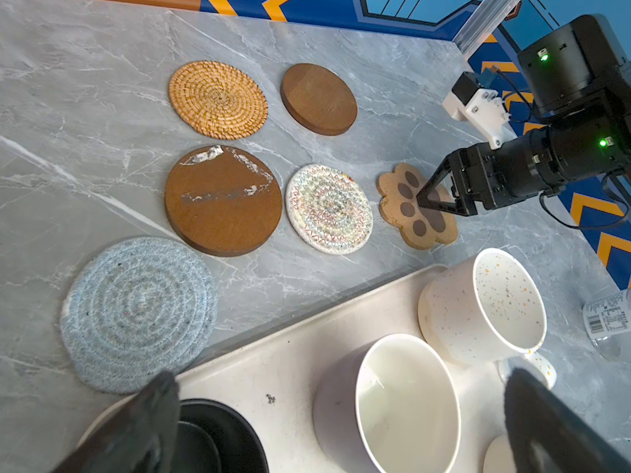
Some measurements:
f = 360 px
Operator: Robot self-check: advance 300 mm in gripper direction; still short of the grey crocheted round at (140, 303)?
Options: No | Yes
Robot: No
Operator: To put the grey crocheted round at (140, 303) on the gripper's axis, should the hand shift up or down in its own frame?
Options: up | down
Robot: down
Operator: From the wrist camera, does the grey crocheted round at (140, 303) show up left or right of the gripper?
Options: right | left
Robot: left
